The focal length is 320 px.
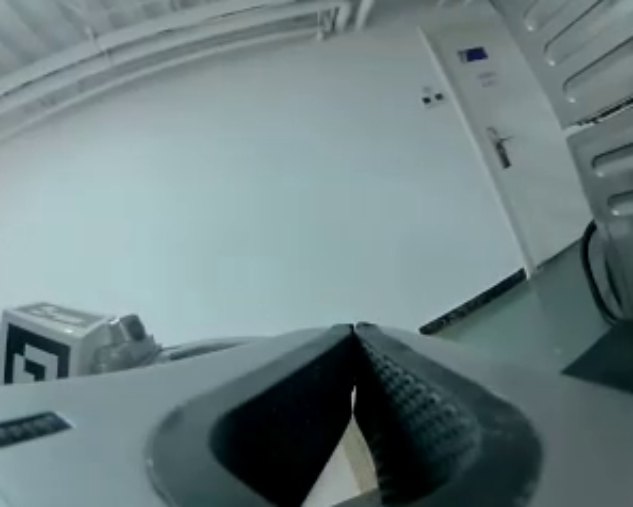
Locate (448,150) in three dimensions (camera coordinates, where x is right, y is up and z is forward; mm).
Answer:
(910, 681, 2002)

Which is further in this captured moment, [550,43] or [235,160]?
[235,160]

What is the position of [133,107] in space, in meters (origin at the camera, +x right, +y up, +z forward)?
(-1.243, 0.881, 1.852)

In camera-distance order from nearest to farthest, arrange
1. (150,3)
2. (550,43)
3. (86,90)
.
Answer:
1. (550,43)
2. (150,3)
3. (86,90)

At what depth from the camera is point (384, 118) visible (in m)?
1.960

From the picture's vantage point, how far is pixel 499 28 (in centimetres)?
198.1

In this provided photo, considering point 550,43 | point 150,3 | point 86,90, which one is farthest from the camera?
point 86,90

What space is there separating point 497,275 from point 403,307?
0.718 metres

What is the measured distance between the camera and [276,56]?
1888 mm

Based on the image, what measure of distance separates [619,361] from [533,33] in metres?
0.655

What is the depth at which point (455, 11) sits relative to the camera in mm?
1954

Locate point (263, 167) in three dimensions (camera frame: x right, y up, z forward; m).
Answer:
(-0.336, 0.516, 1.927)

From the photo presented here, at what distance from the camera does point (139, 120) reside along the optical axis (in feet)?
6.102

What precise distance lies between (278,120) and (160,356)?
190.4 centimetres

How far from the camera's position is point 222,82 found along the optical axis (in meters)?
1.878

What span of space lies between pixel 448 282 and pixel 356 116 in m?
1.263

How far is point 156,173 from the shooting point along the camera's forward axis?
1.889 metres

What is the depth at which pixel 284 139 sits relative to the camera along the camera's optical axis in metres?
1.925

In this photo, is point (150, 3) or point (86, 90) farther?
point (86, 90)

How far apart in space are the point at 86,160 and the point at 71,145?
171mm

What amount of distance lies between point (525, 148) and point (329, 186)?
1.549 metres

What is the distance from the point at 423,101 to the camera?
1.970 m

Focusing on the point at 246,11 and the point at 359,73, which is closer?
the point at 246,11
